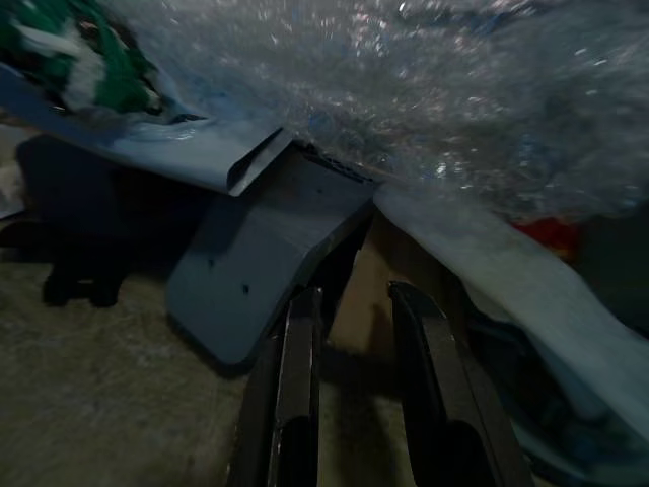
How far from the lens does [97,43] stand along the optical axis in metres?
0.120

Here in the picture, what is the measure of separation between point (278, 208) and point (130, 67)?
0.061m

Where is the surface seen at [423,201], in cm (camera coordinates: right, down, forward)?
(3.2, -1.1, 12.7)

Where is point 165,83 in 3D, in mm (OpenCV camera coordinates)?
(-48, -48, 128)

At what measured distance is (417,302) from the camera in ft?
0.334

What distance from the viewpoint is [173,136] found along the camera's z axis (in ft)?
0.405

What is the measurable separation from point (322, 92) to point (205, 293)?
7.6 centimetres

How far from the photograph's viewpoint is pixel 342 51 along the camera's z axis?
120mm

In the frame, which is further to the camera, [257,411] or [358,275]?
[358,275]

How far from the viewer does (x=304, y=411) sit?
2.56 inches

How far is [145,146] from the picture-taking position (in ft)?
0.398

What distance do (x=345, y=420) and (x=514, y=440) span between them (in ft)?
0.258

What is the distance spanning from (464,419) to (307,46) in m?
0.106

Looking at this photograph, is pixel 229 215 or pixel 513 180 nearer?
pixel 513 180

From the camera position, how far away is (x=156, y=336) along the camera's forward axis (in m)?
0.159

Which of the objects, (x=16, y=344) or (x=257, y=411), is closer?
(x=257, y=411)

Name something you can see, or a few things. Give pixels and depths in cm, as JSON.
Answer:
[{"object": "grey plastic panel", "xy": [265, 255], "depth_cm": 13.3}, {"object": "green-and-white wrapper", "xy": [70, 60], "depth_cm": 11.2}]

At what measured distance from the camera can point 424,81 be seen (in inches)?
4.62
